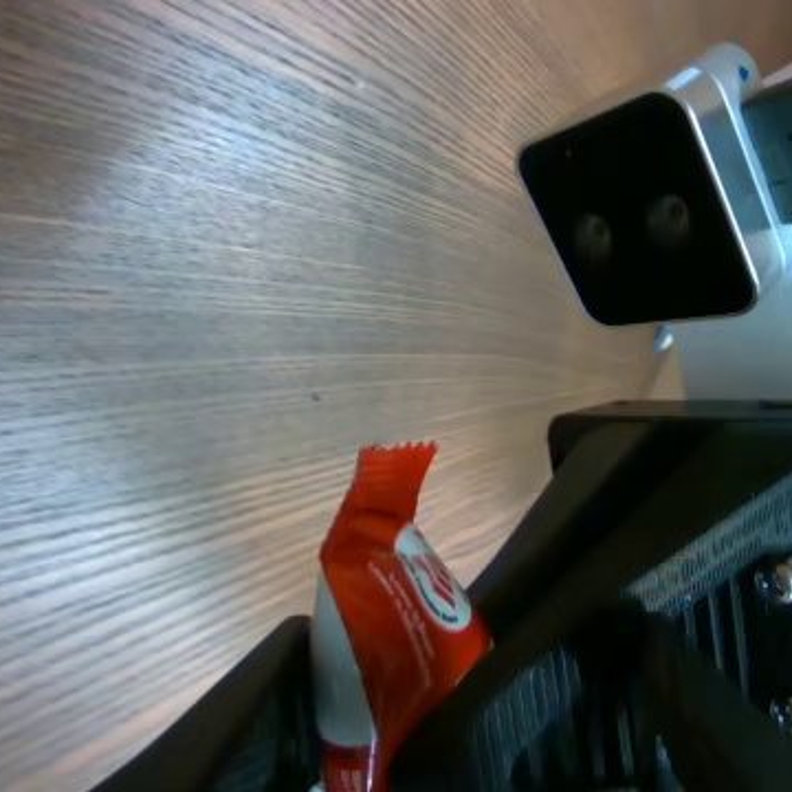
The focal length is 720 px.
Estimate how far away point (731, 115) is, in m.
0.110
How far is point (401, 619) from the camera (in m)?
0.084
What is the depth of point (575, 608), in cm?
9.3
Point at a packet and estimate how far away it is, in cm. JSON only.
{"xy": [401, 639], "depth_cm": 8.3}
